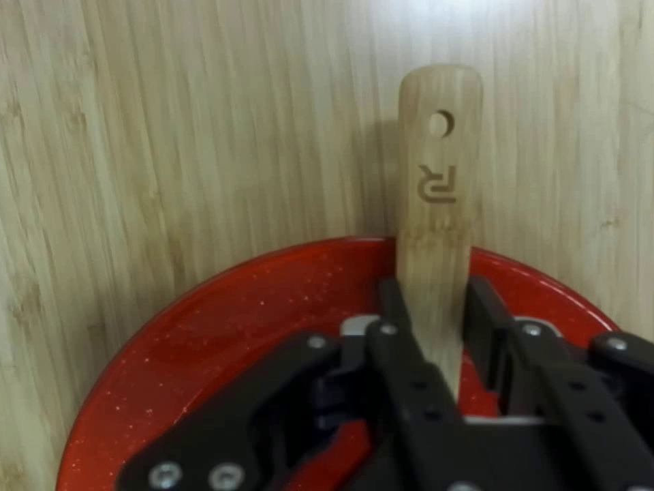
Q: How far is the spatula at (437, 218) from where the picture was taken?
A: About 6.0 in
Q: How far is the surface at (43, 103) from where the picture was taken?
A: About 7.8 in
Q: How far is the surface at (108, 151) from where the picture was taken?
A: About 7.9 in
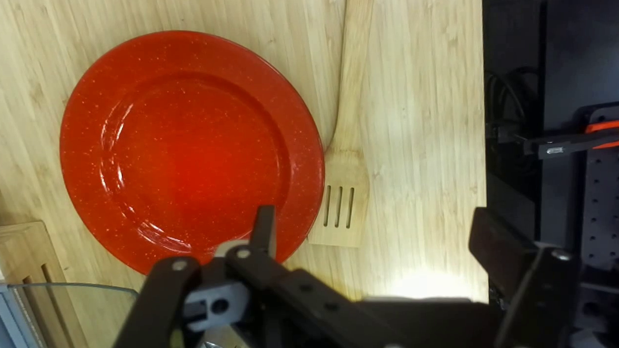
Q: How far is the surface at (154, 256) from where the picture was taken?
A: About 15.2 in
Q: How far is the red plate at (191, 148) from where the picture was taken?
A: About 14.4 in
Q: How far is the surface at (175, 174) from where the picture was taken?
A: About 14.7 in
